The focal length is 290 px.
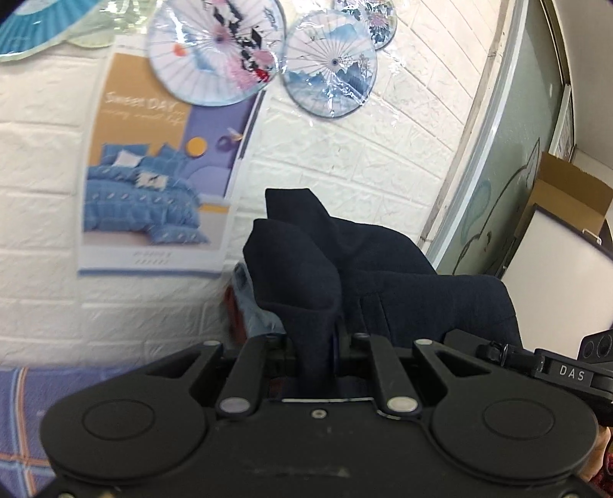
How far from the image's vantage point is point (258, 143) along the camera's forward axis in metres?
0.34

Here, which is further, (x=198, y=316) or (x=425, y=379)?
(x=198, y=316)

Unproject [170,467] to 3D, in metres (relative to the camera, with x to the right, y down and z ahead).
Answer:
(-0.026, 0.040, 0.037)

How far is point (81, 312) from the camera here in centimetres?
28.8

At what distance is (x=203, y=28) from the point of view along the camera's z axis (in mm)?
217

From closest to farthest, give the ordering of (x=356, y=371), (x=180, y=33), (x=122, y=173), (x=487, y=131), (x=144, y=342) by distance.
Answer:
(x=356, y=371), (x=180, y=33), (x=122, y=173), (x=144, y=342), (x=487, y=131)

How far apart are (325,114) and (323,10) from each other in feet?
0.51

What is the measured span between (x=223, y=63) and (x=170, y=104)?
0.238 ft

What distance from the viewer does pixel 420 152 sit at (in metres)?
0.53

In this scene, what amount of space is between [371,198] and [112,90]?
441 mm

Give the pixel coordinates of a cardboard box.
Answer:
(566, 188)

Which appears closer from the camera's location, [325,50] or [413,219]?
[325,50]

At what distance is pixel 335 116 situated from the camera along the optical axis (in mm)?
378

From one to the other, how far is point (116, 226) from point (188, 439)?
1.042 ft

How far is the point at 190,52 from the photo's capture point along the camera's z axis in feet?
0.74

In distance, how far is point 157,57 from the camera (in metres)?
0.21

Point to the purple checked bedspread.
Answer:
(19, 402)

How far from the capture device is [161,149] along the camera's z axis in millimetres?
277

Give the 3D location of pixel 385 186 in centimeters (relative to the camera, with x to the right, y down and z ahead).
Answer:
(14.1, -12.0, 51.5)

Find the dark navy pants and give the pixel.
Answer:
[382, 282]

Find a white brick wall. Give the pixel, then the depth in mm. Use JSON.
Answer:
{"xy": [345, 161], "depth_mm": 434}
